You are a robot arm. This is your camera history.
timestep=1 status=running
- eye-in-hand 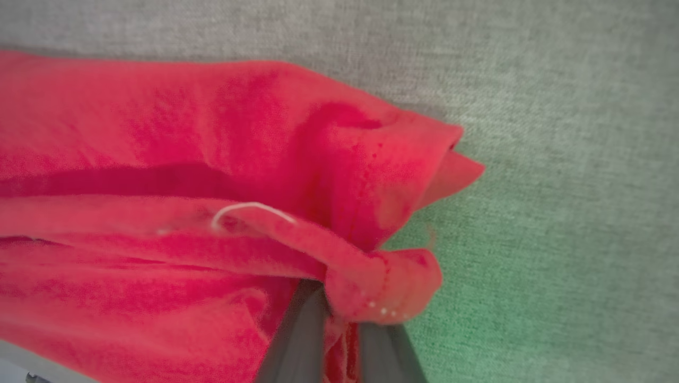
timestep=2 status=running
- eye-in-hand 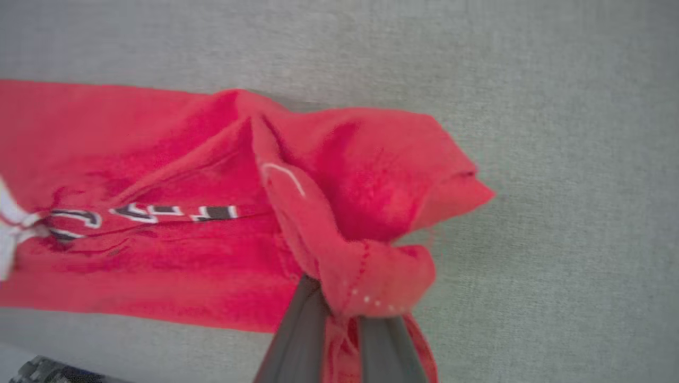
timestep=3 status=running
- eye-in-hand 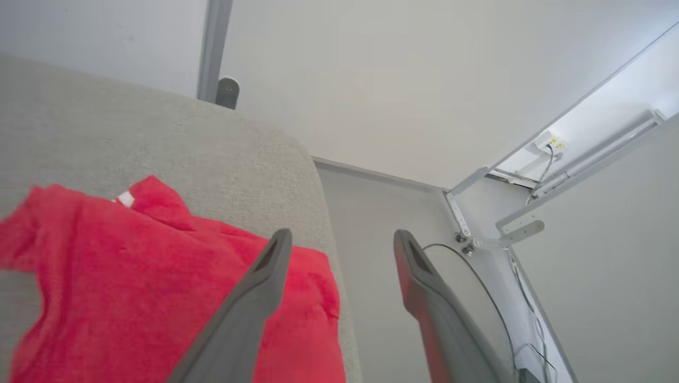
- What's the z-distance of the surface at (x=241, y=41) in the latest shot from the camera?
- 542 millimeters
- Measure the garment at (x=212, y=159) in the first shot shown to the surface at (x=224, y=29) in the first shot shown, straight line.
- 42 millimeters
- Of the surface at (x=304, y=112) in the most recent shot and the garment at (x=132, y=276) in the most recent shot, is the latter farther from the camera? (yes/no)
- no
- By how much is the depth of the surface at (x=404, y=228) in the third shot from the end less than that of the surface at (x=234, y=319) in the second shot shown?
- 71 millimeters
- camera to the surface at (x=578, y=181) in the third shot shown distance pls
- 667 millimeters
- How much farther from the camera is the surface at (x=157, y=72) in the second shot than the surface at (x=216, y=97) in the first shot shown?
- 89 millimeters
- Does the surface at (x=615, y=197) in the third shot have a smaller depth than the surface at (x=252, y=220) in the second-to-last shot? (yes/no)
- no
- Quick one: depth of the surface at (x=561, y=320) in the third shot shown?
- 594 millimeters
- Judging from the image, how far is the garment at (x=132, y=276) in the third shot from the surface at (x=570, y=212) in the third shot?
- 871 millimeters
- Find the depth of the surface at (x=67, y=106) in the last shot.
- 252 millimeters
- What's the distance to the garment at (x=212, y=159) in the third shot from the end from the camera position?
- 80 millimeters
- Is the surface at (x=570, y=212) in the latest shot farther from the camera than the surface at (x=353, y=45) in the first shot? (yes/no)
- yes
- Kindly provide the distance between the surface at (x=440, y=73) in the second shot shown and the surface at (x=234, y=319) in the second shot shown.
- 187 millimeters
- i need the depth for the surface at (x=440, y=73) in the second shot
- 149 millimeters
